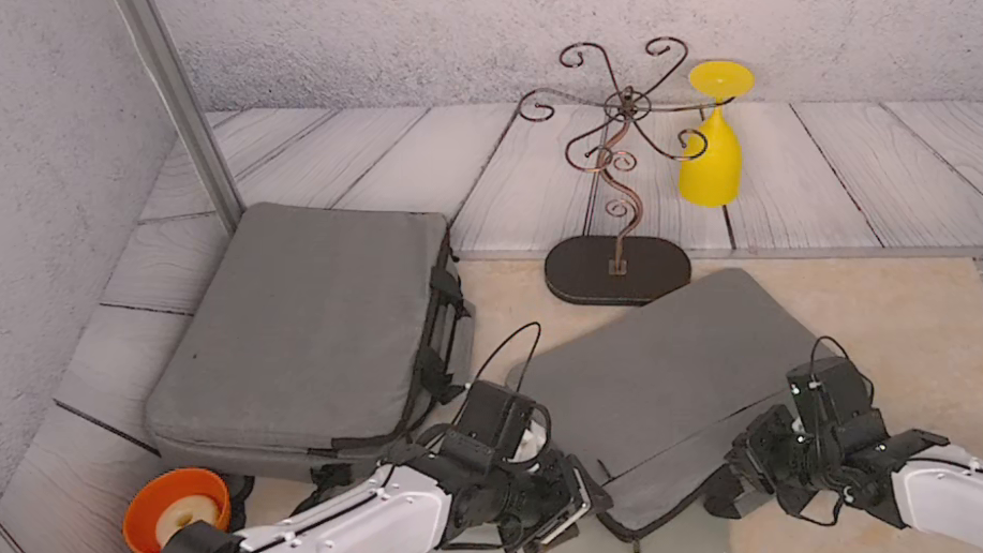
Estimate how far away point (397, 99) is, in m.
1.08
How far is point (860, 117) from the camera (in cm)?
110.1
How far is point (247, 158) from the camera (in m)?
1.14
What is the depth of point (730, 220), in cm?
123.4
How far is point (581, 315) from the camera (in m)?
1.17
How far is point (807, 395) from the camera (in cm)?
74.4
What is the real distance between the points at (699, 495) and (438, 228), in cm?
54.5
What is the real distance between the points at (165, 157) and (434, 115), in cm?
34.6
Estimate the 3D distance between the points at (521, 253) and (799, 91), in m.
0.48
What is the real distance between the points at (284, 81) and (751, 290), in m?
0.69
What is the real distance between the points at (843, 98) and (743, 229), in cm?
25.5
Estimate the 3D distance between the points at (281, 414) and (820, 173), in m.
0.80
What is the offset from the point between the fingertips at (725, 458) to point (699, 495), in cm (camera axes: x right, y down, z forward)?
-3.2, 3.8, -2.0
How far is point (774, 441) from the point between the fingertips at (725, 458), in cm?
10.5
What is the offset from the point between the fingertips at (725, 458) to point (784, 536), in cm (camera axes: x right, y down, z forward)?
7.0, 9.2, 1.1
